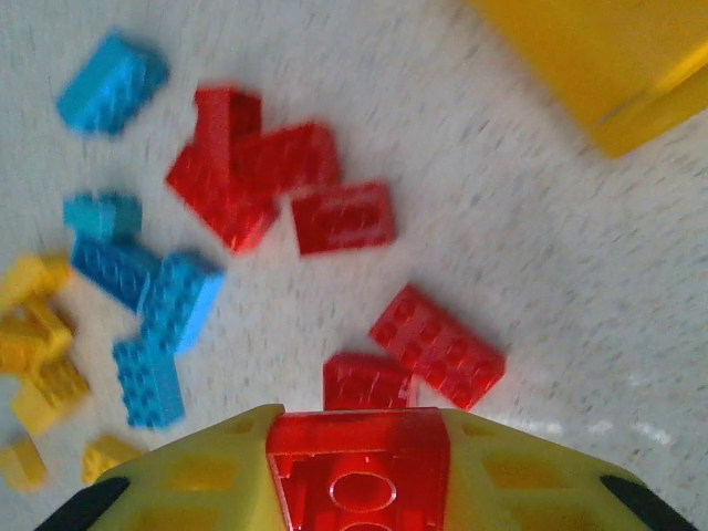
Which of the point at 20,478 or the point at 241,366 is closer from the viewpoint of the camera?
the point at 241,366

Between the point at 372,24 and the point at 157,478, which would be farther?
the point at 372,24

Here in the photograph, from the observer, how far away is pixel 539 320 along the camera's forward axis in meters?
0.211

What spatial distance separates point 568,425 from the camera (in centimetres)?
21.6

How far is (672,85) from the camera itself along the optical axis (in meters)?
0.139

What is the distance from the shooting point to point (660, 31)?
0.561ft

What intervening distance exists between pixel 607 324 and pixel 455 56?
14.4 cm

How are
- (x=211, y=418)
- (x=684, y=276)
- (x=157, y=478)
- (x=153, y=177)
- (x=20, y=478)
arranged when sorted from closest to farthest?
1. (x=157, y=478)
2. (x=684, y=276)
3. (x=153, y=177)
4. (x=211, y=418)
5. (x=20, y=478)

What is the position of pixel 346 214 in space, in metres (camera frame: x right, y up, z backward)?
(-0.004, 0.027, -0.212)

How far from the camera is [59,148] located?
29.9 centimetres

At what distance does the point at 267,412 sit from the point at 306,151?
15.2 cm

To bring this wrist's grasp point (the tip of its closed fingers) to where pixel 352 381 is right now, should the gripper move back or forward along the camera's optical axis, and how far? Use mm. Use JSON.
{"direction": "forward", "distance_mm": 135}

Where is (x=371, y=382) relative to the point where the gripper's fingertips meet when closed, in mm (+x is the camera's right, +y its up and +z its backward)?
(7, -23, -131)

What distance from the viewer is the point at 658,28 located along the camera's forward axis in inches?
6.74

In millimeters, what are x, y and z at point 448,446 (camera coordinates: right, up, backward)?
(16, -30, -73)

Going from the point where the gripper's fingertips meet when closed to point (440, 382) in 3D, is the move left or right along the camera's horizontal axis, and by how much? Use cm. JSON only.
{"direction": "right", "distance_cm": 4.1}

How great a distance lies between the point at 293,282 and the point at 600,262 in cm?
16.0

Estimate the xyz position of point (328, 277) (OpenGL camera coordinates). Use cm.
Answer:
(-1.6, -0.4, -24.6)

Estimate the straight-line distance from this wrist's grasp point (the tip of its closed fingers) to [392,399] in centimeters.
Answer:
13.3

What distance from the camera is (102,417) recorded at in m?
0.337

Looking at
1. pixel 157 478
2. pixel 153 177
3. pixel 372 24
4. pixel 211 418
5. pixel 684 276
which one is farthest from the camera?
pixel 211 418

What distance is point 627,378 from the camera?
0.202 meters

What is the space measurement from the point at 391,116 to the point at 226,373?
191 mm

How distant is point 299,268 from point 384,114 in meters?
0.097

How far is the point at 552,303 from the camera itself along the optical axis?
0.208m

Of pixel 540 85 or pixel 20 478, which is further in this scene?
pixel 20 478

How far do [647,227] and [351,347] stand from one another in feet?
0.518
